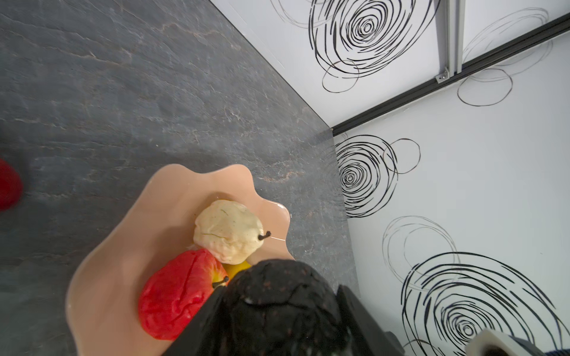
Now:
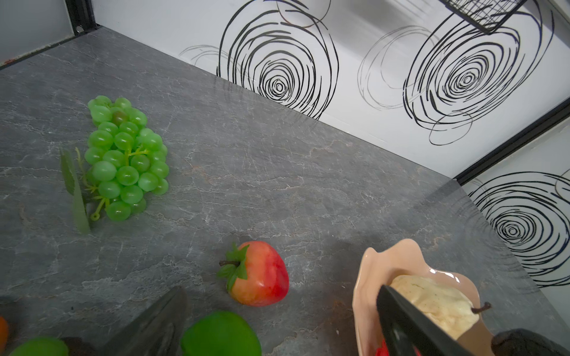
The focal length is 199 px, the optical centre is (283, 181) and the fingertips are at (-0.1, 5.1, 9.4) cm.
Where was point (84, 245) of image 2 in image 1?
out of view
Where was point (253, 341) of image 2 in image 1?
out of view
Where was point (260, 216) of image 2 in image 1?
out of view
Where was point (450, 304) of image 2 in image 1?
[241, 231]
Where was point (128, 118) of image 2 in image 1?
out of view
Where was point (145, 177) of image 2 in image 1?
out of view
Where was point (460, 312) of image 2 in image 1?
[247, 239]
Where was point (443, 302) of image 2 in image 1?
[237, 228]
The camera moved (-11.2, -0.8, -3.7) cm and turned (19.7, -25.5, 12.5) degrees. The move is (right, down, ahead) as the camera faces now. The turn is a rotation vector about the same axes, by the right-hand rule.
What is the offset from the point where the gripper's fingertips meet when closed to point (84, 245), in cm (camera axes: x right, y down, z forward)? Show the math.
In image 1: out of view, so can't triangulate
Estimated depth ~ 18.6 cm
Right of the camera ~ -18.6 cm
Down from the camera ~ 5.6 cm
From the fingertips = (right, down, depth) - fingertips = (-18.6, 5.6, 18.6) - (-0.1, 5.1, 9.4) = (-18.5, 0.5, 9.2) cm
Between the fingers? no
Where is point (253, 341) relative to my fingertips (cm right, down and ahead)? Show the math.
In image 1: out of view, so can't triangulate
Estimated depth ~ 16.9 cm
Right of the camera ~ -2.6 cm
Down from the camera ~ 12.8 cm
From the fingertips = (right, down, depth) - fingertips = (-2.6, 12.8, 16.9) - (-0.1, 5.1, 9.4) = (-2.5, 7.7, 7.5) cm
Between the fingers? no
